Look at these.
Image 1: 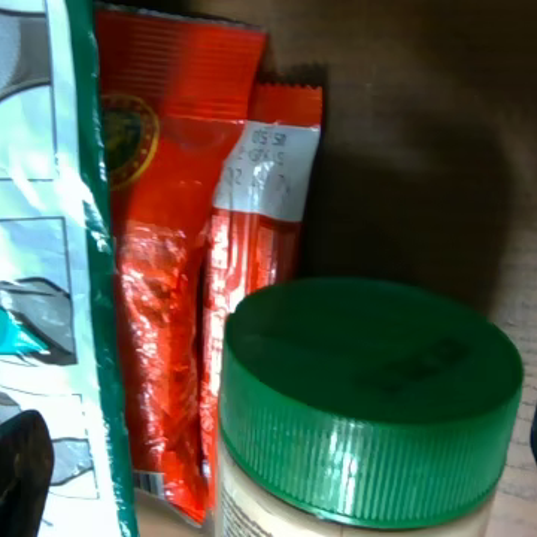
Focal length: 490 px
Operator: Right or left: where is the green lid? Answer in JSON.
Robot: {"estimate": "right"}
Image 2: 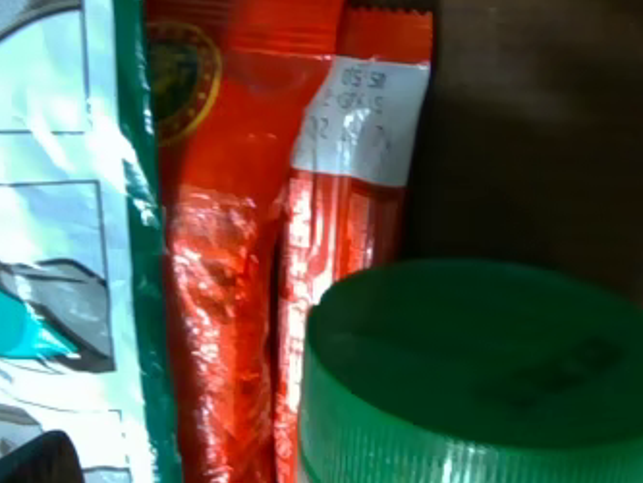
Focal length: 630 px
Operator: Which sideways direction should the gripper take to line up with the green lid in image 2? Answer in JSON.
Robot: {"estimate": "right"}
